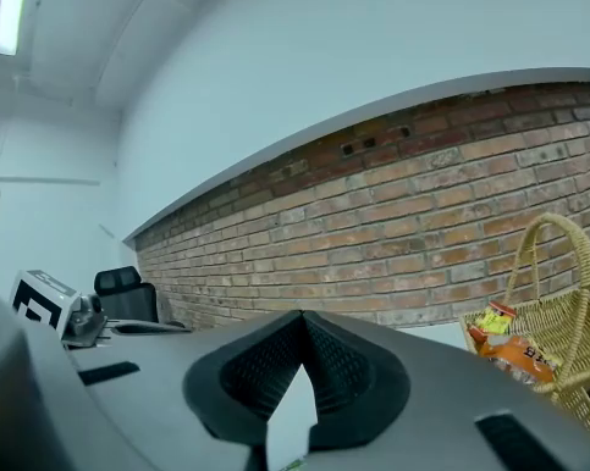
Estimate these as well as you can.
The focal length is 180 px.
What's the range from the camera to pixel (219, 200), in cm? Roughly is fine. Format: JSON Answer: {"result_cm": 90}
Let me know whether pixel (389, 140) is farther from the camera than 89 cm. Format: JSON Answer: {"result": false}
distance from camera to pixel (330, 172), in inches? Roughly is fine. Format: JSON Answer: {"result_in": 24}
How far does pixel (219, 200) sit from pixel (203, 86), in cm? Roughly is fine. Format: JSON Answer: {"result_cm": 60}
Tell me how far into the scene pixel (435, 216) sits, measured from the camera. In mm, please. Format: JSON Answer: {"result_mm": 460}
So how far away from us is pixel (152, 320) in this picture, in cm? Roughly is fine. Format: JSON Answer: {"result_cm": 113}
